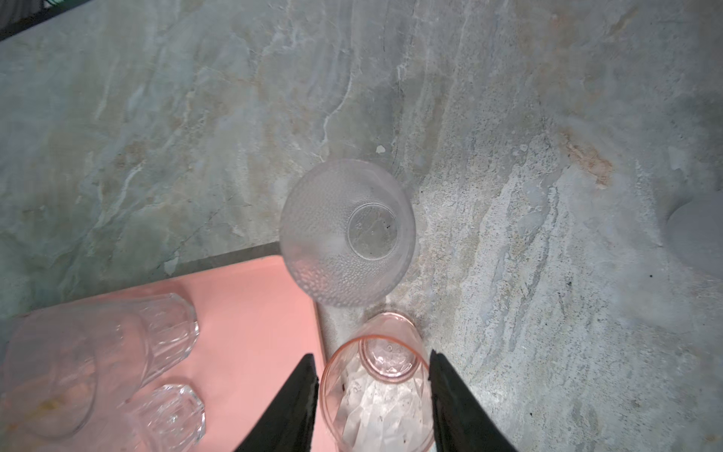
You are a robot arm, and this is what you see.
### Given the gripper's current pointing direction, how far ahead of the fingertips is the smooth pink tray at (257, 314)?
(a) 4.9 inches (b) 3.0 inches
a

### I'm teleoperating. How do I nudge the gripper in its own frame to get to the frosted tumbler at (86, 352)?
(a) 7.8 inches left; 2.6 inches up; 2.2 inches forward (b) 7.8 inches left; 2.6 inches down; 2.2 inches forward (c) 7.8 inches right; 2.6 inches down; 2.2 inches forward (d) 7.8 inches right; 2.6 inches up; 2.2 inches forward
b

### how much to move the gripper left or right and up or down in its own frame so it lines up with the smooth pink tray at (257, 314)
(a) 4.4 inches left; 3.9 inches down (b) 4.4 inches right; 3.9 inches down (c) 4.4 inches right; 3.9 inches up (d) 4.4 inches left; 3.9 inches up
a

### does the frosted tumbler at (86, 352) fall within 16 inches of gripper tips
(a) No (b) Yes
b

